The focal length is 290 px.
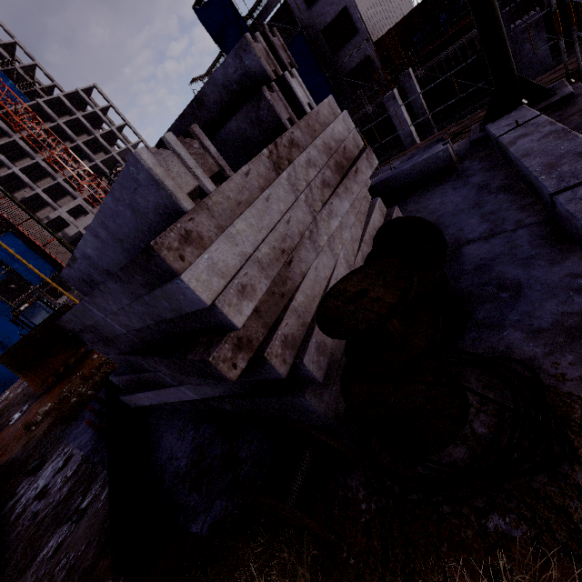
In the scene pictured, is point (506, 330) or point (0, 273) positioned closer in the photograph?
point (506, 330)

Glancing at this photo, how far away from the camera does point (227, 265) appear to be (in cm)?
237

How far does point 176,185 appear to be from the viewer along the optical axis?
215cm

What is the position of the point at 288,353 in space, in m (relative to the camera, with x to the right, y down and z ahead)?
(-0.02, 0.56, 2.60)

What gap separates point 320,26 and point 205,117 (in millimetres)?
30893

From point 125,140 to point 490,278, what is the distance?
74.3 m

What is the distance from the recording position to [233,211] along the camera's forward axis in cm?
257

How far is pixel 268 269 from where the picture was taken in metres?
2.65

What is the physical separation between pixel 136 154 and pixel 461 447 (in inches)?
122

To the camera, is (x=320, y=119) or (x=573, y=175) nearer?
(x=573, y=175)

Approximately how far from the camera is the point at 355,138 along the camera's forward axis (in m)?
4.56

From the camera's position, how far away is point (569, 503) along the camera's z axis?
5.30 ft

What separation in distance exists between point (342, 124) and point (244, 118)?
160 centimetres

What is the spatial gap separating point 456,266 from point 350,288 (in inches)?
71.8

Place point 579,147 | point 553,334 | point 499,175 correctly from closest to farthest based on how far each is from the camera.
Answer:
point 553,334 < point 579,147 < point 499,175

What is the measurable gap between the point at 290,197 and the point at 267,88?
1.49 m

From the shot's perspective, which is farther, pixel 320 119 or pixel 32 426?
pixel 32 426

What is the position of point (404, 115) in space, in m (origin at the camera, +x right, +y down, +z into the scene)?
(5.65, -8.78, 14.52)

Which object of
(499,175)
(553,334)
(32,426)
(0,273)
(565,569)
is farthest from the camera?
(0,273)

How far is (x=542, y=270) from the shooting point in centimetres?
279

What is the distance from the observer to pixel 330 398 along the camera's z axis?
2.89 m

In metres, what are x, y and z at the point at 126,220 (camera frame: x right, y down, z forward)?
(-1.49, -0.64, 2.64)

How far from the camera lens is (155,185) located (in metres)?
2.12
